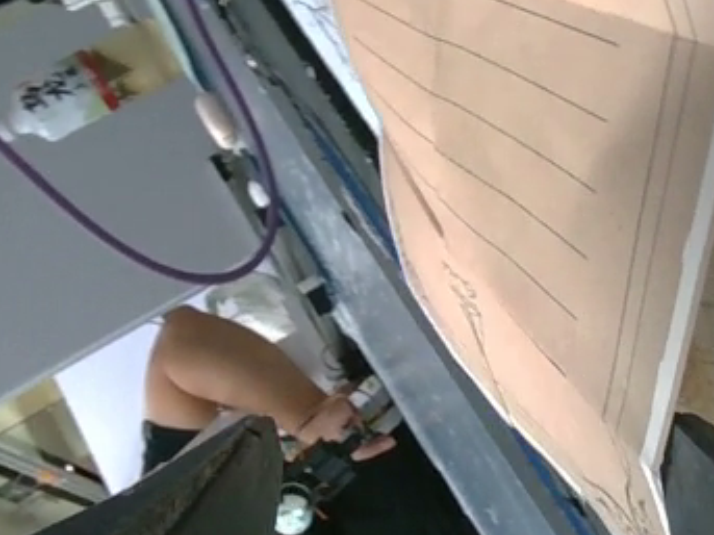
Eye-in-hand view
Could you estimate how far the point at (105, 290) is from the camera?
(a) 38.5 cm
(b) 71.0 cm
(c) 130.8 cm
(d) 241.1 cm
d
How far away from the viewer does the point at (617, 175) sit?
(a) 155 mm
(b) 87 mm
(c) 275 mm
a
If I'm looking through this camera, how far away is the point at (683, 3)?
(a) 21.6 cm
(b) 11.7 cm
b
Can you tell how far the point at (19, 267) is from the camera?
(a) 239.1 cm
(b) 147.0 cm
a
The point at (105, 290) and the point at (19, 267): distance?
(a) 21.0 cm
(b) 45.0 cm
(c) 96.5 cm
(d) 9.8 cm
a
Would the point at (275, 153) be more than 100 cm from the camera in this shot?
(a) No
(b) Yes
a
